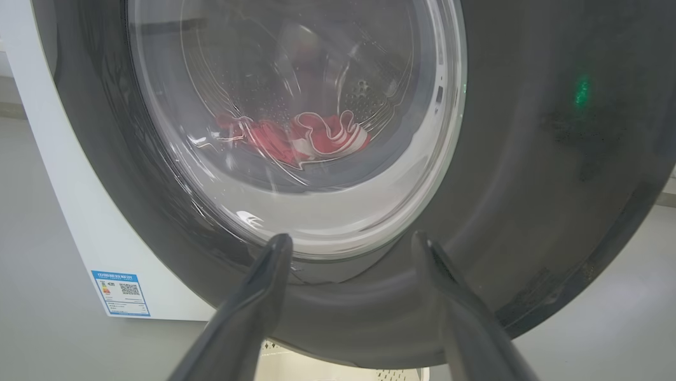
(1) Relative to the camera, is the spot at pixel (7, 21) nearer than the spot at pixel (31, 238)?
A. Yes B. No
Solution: A. Yes
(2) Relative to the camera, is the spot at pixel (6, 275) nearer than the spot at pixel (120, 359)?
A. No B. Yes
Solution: A. No
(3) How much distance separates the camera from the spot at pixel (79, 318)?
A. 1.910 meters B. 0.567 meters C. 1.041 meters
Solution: B. 0.567 meters
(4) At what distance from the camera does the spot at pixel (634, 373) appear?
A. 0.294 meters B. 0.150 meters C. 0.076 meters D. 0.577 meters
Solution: D. 0.577 meters
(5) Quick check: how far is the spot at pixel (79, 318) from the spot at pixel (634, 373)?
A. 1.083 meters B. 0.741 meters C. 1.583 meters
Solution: A. 1.083 meters
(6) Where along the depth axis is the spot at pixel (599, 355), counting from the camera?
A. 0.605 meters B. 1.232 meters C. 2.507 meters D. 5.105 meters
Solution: A. 0.605 meters
